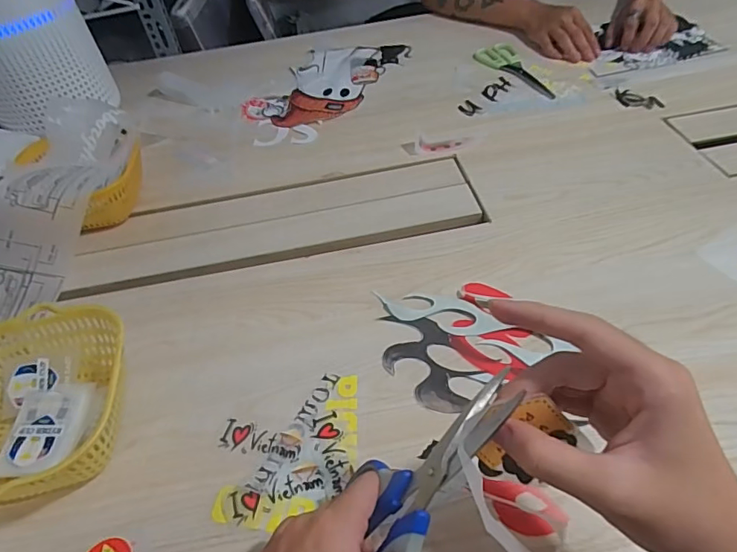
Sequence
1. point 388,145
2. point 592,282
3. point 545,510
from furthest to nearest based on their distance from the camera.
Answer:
point 388,145 → point 592,282 → point 545,510

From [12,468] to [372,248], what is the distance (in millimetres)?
396

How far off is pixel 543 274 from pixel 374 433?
9.90 inches

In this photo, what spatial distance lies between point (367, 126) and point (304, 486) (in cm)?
56.5

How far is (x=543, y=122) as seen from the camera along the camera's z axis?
0.742 meters

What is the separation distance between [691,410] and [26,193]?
0.677 metres

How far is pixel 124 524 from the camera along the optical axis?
38.2 cm

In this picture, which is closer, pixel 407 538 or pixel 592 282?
pixel 407 538

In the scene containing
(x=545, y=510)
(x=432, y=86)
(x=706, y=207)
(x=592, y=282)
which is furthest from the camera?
(x=432, y=86)

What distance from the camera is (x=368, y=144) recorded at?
2.437 ft

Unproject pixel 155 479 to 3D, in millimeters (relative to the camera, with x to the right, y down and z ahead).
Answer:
(-178, 170, 407)

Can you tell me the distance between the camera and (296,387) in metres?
0.453

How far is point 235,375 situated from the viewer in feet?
1.531

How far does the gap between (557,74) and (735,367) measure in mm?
583

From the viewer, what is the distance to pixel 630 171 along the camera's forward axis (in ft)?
2.131

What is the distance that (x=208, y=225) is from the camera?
637 mm

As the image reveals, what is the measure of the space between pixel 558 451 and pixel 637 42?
87.3 cm

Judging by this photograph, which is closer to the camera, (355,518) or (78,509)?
(355,518)

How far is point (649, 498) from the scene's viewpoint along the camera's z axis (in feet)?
0.742

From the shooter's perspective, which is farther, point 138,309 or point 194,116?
point 194,116

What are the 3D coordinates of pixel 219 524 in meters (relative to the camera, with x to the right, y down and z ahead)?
(-0.114, 0.191, 0.374)

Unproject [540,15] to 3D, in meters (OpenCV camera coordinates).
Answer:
(0.322, -0.488, 0.913)

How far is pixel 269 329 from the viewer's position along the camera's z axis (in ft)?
1.653
